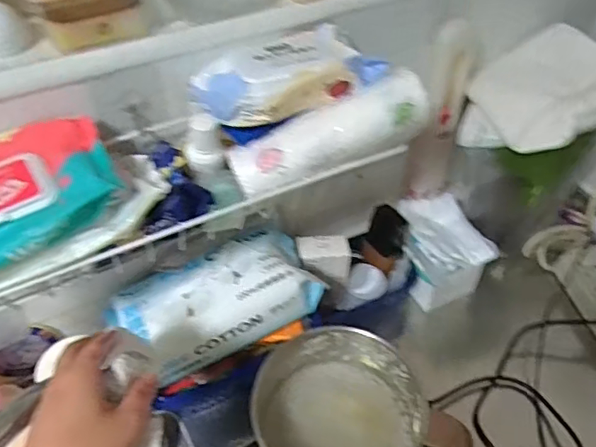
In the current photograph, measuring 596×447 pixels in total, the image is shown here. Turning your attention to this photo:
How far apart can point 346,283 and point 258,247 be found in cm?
15.6

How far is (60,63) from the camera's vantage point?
44.8 centimetres

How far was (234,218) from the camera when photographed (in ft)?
1.625

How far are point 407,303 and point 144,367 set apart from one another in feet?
1.524

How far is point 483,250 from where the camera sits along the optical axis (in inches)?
29.31

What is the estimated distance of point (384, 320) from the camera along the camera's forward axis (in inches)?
30.40

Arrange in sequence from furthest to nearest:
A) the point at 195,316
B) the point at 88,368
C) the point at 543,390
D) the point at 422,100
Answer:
1. the point at 543,390
2. the point at 195,316
3. the point at 422,100
4. the point at 88,368

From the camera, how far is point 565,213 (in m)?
0.821

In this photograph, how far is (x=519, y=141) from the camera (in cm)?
61.5

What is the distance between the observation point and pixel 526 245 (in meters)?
0.820

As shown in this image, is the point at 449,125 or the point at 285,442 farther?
the point at 449,125

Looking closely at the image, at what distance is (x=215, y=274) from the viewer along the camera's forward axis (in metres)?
0.593

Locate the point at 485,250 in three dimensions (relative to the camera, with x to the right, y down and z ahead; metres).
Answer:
(0.259, 0.037, 0.745)

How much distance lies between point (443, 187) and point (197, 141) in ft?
1.420

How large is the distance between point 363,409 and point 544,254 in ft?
1.293

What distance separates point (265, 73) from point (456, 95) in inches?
12.29

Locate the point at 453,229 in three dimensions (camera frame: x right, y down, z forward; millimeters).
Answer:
(219, 8, 761)

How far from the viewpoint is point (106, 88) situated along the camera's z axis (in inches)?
18.59

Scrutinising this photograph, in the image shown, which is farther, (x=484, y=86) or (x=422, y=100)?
(x=484, y=86)

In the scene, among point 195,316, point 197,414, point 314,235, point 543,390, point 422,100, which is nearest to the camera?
point 422,100

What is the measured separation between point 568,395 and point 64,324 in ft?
2.923

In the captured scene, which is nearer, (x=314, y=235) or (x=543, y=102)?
(x=543, y=102)

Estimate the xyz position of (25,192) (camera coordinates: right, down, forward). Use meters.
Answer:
(-0.203, -0.023, 0.402)
